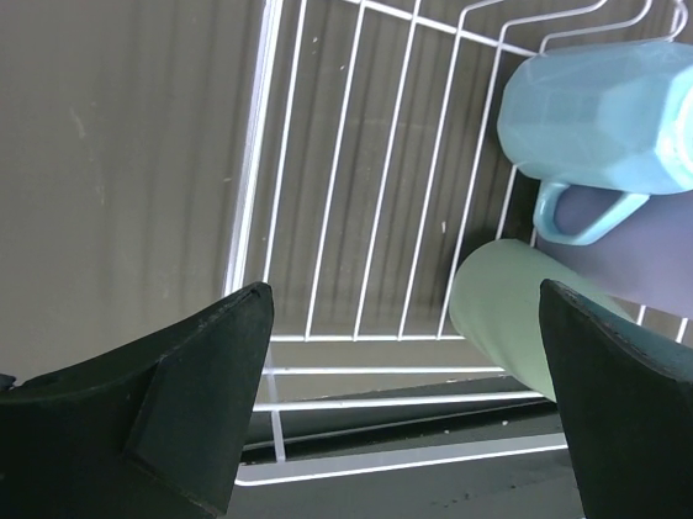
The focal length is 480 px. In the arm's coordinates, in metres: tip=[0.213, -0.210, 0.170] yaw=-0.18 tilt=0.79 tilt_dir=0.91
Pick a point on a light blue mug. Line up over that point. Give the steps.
Light blue mug: at (636, 118)
Where the gripper would land: (299, 218)
Error right in the image ≈ 0.128 m
Error up in the image ≈ 0.054 m
Image right, in the arm's axes = (cos(yaw), sin(yaw)) = (cos(-0.18), sin(-0.18)) = (0.984, -0.179)
Image up, in the arm's axes = (-sin(yaw), cos(yaw)) = (0.179, 0.984)
Move = error right × image right + error up × image up = 0.128 × (0.984, -0.179) + 0.054 × (0.179, 0.984) = (0.136, 0.030) m
New position = tip + move = (0.213, -0.210) + (0.136, 0.030) = (0.349, -0.180) m
Distance to move = √(0.136² + 0.030²) = 0.139 m
Lined up already (within 0.02 m)? 0.139 ≥ 0.02, so no
